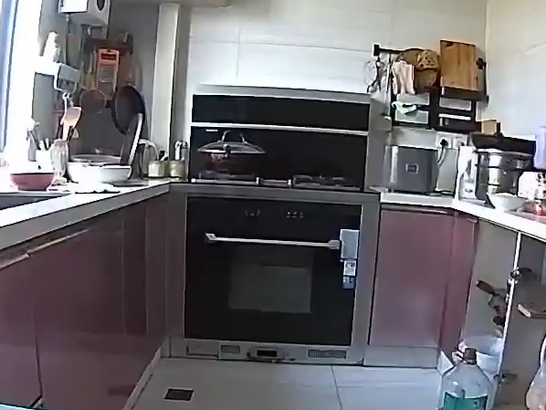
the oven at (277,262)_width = 0.8 m.
